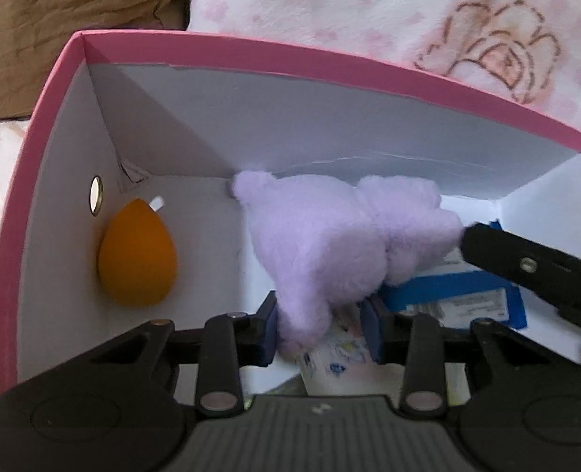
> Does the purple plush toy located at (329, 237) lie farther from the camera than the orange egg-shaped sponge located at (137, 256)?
No
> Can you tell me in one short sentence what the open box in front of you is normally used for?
It is normally used for storing and carrying things.
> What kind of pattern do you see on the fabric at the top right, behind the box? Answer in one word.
Floral
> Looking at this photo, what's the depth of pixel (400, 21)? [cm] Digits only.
15.5
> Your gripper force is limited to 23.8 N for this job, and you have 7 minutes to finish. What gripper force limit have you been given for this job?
23.8 N
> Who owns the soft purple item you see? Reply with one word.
Unknown
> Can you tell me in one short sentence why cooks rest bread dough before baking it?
Resting lets the yeast make gas so the dough rises and the bread turns out lighter.
